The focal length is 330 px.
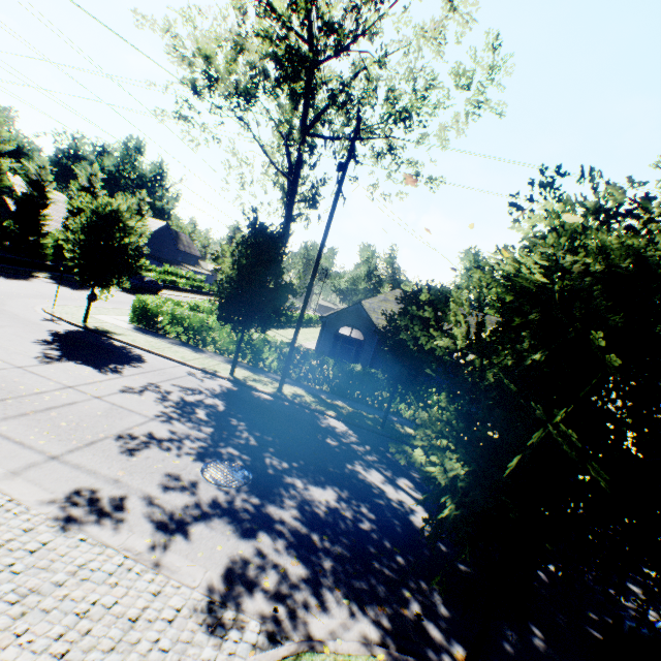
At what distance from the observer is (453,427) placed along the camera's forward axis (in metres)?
3.37

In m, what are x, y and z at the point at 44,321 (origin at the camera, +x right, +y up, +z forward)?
(-12.77, 0.39, 14.78)

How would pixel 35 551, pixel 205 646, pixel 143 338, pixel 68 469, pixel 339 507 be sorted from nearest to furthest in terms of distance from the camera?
1. pixel 205 646
2. pixel 35 551
3. pixel 68 469
4. pixel 339 507
5. pixel 143 338

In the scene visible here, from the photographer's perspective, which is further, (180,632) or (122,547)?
(122,547)

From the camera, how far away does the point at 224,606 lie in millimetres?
4473

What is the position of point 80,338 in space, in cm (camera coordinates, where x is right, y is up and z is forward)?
(-1059, -33, 1398)

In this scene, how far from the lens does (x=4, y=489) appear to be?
5266 mm

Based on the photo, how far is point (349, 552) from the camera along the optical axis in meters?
6.21

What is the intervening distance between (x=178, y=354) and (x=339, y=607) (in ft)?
43.2

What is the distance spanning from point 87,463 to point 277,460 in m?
4.15

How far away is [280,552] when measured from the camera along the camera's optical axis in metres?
5.70

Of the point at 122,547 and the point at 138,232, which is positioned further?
the point at 138,232

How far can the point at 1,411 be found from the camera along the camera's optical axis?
286 inches

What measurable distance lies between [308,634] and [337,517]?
2.70 meters

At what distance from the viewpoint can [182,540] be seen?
5.33m

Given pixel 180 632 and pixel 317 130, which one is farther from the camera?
pixel 317 130

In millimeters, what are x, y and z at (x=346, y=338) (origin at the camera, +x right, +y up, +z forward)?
(1267, -613, 26156)

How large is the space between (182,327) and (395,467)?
14.4 meters

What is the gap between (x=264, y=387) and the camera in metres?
14.5

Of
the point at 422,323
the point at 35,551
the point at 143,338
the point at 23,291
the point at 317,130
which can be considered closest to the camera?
the point at 35,551

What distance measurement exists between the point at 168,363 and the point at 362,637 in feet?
41.1

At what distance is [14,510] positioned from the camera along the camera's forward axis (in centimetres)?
493

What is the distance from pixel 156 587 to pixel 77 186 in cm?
3880
